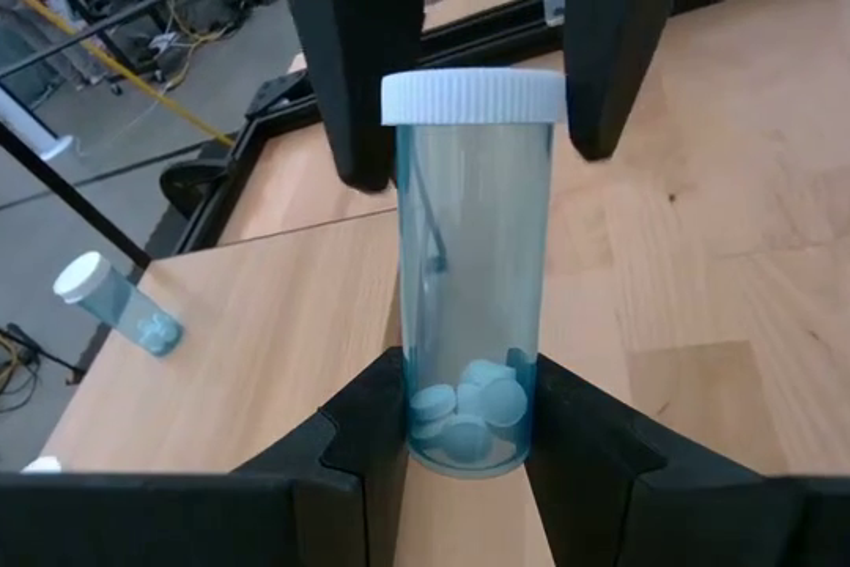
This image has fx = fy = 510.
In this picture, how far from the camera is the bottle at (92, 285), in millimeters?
Depth: 242 mm.
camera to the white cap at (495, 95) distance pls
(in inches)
Around 2.7 in.
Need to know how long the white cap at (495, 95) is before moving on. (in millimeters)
I'd put the white cap at (495, 95) at 26 mm.
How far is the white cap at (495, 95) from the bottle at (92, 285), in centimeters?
I get 24.0 cm.
